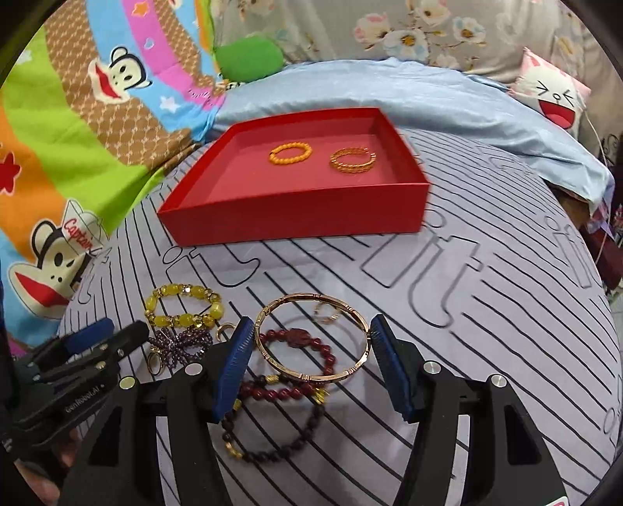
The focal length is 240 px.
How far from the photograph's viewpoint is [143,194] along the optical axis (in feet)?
1.178

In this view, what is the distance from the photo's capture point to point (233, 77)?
78.1 centimetres

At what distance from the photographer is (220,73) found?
0.690m

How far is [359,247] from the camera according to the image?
194mm

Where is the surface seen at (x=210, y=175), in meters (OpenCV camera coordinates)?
(-0.134, -0.114, 0.284)

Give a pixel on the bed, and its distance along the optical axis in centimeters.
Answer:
(487, 311), 13.9 centimeters

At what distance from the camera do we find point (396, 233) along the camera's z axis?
0.197 meters

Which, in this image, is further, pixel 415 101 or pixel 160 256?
pixel 415 101

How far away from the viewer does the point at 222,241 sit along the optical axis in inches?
8.51

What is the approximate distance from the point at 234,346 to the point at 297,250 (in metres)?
0.121

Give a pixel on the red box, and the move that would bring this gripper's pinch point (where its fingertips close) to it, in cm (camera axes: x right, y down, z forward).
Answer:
[288,222], offset (-2.1, -6.9, 6.5)

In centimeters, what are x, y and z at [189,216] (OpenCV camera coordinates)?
(-10.9, -4.0, 19.1)

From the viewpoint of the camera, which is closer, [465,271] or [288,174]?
[465,271]

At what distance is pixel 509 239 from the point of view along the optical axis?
0.573ft

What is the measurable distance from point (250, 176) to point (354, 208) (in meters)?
0.182

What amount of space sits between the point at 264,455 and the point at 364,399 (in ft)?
0.225

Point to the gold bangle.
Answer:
[312,339]

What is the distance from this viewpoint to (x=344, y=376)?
0.403 ft

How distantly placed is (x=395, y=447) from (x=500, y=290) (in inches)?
5.47

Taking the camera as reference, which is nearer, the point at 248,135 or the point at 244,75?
the point at 248,135
